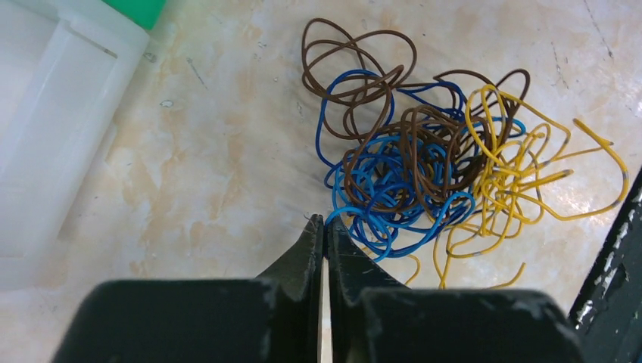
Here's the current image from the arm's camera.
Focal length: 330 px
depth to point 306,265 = 88 mm.
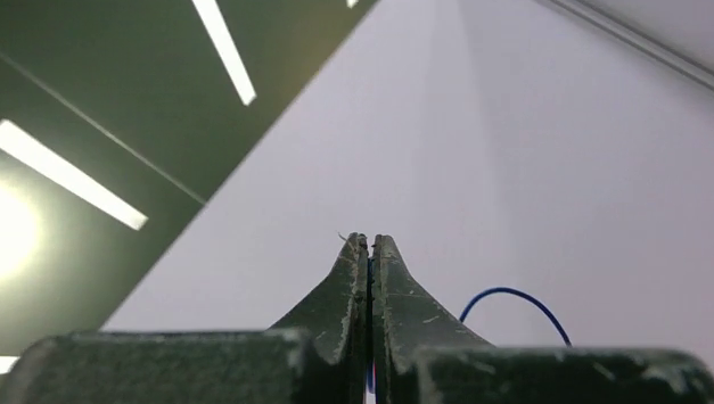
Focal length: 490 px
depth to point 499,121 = 797 mm.
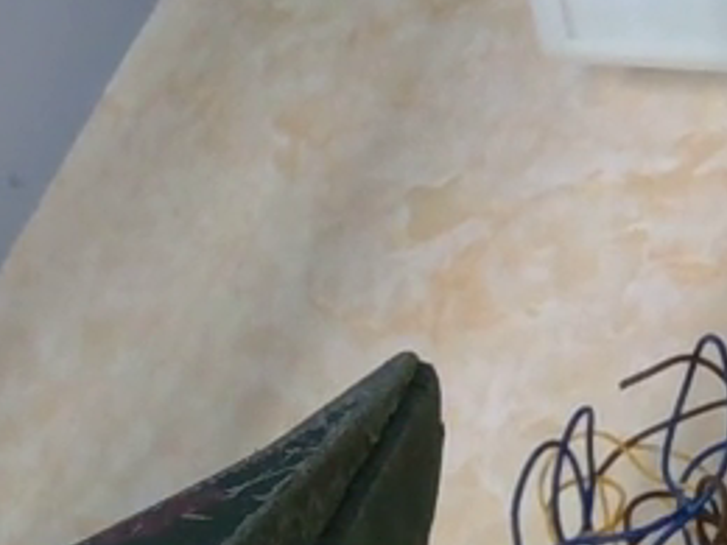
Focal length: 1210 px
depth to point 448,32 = 535 mm.
